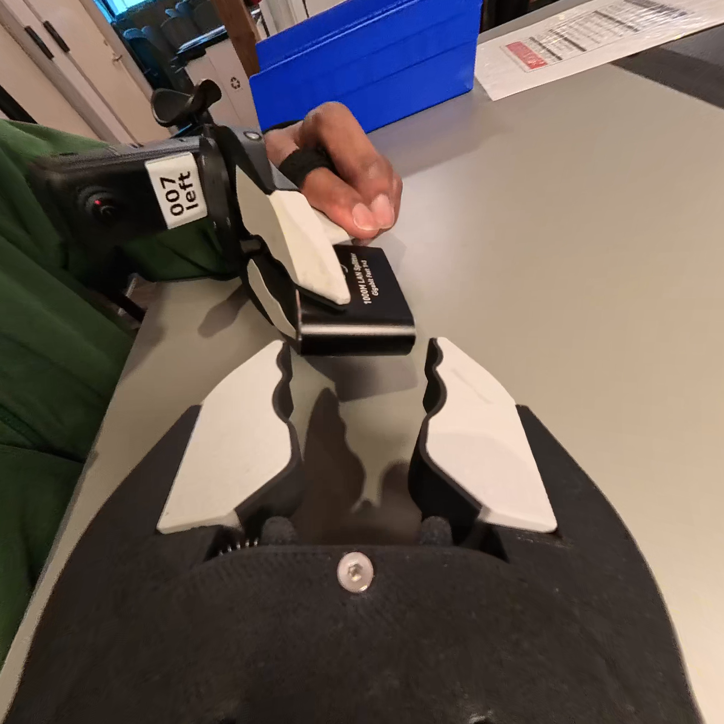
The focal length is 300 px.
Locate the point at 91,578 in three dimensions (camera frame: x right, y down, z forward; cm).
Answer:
(-4.7, 3.7, 5.2)

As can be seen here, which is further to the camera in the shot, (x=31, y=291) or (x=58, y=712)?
(x=31, y=291)

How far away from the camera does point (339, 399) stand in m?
0.205

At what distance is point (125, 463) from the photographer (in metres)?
0.225

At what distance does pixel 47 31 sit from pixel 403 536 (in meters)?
3.731

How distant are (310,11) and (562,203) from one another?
266.92 inches

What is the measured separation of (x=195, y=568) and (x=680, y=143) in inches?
15.96

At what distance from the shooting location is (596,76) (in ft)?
1.104

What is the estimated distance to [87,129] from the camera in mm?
2257

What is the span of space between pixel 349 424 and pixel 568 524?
14.2 cm

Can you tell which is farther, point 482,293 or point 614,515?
point 482,293

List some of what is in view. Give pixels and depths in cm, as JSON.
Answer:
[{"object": "printed sheet", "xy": [580, 43], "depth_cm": 39.1}, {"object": "blue bin", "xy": [368, 66], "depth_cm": 36.2}, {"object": "grey table", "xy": [568, 274], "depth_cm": 20.8}]

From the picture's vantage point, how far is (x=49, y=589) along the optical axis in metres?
0.188

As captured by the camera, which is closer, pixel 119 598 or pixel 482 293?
pixel 119 598

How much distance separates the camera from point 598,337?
17.9cm

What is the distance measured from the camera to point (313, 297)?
0.127 m

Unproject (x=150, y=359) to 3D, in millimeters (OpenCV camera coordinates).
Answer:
(-198, -2, 284)

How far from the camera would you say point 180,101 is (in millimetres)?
493
